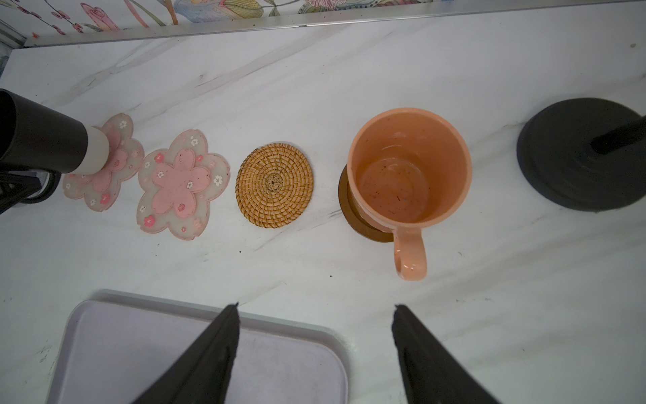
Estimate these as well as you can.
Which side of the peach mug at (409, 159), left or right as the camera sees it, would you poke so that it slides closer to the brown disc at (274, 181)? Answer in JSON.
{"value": "right"}
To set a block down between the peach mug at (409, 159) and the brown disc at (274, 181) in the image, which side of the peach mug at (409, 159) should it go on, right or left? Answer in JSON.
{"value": "left"}
